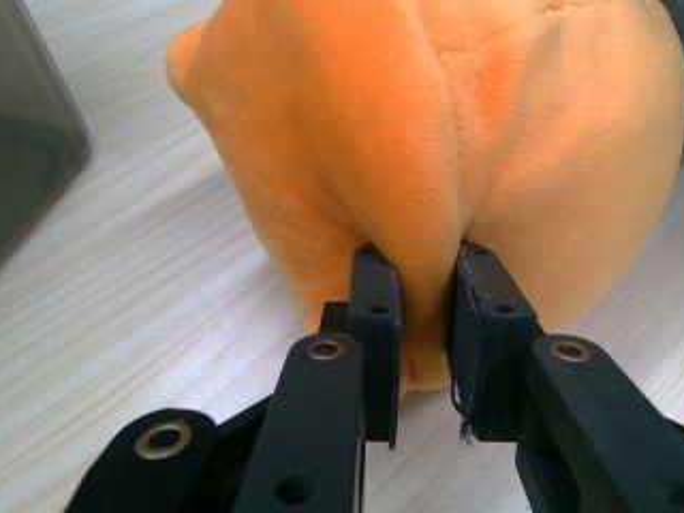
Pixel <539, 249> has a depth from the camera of 0.101 meters.
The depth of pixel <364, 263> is 0.091 meters.
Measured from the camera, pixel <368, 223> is 0.090 meters away.
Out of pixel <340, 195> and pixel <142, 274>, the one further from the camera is pixel <142, 274>.
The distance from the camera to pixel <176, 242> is 0.189 meters.
